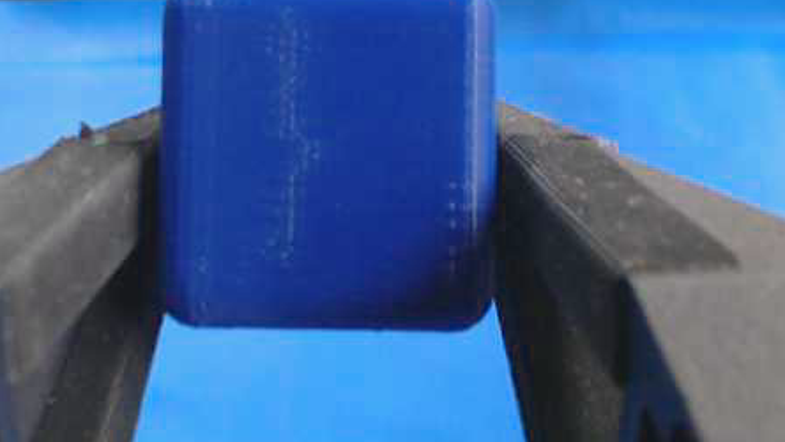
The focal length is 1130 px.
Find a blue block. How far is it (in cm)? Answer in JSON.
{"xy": [329, 168], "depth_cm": 13.1}
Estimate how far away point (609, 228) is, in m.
0.105
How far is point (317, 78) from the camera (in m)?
0.131
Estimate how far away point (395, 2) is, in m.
0.132
